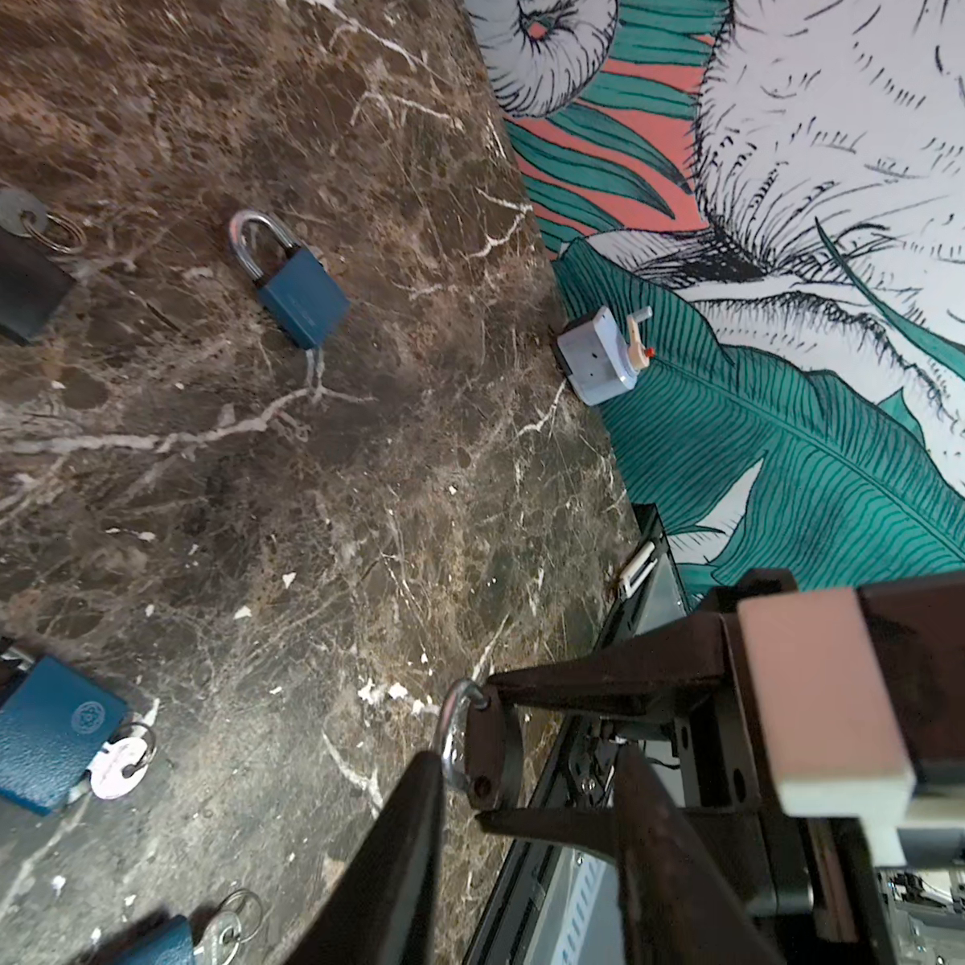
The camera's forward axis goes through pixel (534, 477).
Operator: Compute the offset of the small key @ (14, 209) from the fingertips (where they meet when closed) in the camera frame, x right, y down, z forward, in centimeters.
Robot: [-19.6, -14.4, 11.6]
